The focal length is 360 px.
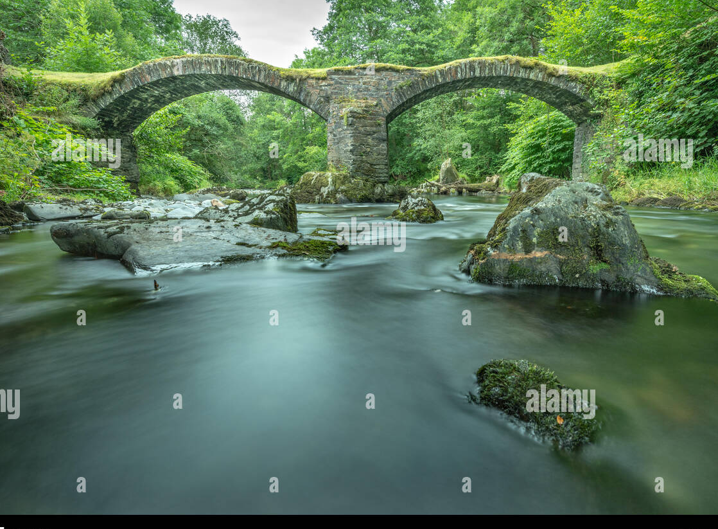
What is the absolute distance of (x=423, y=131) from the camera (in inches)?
881

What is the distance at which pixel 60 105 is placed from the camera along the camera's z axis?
34.3ft

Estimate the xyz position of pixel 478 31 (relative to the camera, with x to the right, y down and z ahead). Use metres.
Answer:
(7.28, -14.13, 21.59)

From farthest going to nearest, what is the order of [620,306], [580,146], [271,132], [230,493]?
[271,132], [580,146], [620,306], [230,493]

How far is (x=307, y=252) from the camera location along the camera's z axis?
391cm

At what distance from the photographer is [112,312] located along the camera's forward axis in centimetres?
231

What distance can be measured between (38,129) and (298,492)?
10413 millimetres

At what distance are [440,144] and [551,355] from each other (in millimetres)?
21993

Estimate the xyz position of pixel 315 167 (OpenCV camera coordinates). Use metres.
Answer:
(-3.14, -7.17, 26.68)

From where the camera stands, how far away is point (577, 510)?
85cm

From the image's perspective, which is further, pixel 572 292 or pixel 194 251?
pixel 194 251

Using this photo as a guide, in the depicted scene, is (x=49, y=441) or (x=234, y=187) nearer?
(x=49, y=441)

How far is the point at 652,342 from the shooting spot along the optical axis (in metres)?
1.68

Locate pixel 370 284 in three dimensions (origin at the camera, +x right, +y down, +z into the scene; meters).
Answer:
(0.11, 0.16, 2.99)

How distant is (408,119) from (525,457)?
25.5 meters

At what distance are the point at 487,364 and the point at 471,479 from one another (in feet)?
1.85

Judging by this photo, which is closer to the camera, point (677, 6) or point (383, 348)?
point (383, 348)

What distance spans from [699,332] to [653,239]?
3626 millimetres

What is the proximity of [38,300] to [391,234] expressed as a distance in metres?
4.06

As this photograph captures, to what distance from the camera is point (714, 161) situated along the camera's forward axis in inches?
299

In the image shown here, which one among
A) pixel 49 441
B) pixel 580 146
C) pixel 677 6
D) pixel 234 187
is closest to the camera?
pixel 49 441

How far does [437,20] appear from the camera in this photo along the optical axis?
85.4 ft

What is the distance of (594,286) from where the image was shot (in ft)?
7.95
